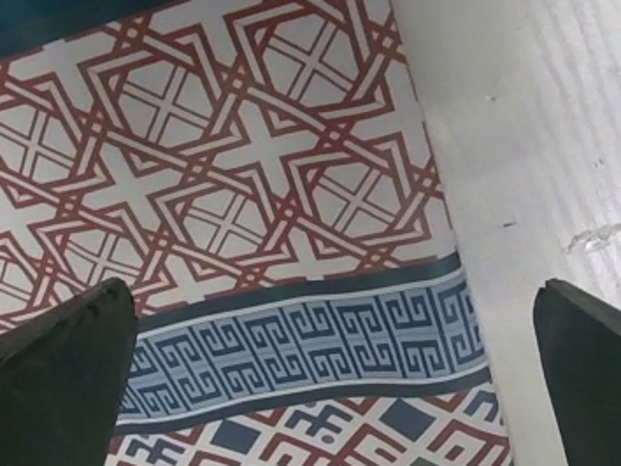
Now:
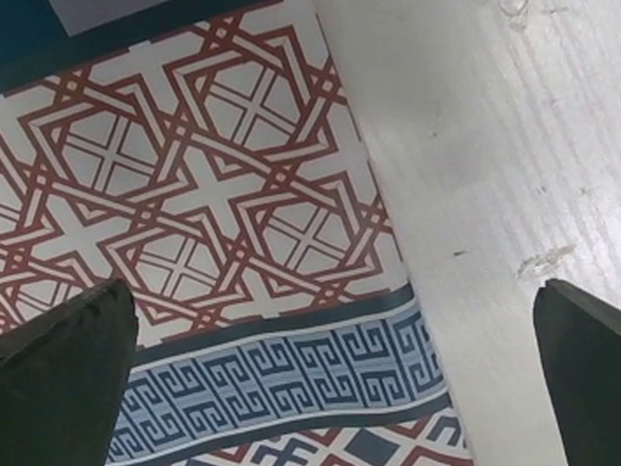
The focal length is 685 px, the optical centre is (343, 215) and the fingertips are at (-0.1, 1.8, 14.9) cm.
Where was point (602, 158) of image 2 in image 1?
out of view
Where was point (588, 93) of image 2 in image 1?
out of view
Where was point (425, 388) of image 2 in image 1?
[465, 360]
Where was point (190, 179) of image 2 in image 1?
[243, 134]
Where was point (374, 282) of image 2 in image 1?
[421, 249]
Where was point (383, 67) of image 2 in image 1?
[445, 26]
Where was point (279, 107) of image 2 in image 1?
[338, 63]
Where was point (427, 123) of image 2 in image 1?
[485, 87]
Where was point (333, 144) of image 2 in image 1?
[389, 104]
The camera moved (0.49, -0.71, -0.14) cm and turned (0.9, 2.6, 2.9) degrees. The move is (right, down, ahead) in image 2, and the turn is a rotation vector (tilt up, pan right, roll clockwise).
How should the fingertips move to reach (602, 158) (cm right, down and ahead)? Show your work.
Match in image 1: out of view, so can't triangulate
Depth ≈ 17.5 cm
Right of the camera = (x − centre x) × depth ÷ focal length = (602 − 343) × 17.5 ÷ 685 = 6.6 cm
Down from the camera = (y − centre y) × depth ÷ focal length = (158 − 215) × 17.5 ÷ 685 = -1.5 cm
Offset = (right, down, depth) − fingertips = (6.6, -1.5, 17.5) − (-0.1, 1.8, 14.9) = (6.7, -3.3, 2.6) cm
If I closed now, would that point be between the fingertips? no
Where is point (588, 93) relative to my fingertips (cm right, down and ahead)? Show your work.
Match in image 1: out of view, so can't triangulate
Depth ≈ 16.5 cm
Right of the camera = (x − centre x) × depth ÷ focal length = (588 − 343) × 16.5 ÷ 685 = 5.9 cm
Down from the camera = (y − centre y) × depth ÷ focal length = (93 − 215) × 16.5 ÷ 685 = -2.9 cm
Offset = (right, down, depth) − fingertips = (5.9, -2.9, 16.5) − (-0.1, 1.8, 14.9) = (6.0, -4.7, 1.6) cm
If I closed now, would that point be between the fingertips? no
